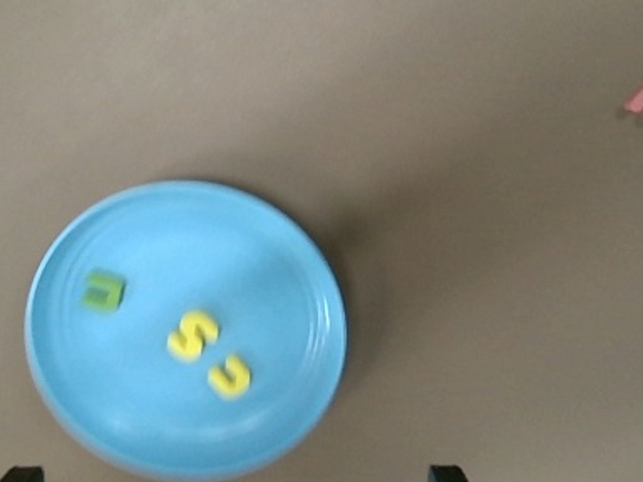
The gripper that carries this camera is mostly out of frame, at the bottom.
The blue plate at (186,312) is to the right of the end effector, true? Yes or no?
no

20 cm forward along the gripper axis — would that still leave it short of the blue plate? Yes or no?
yes

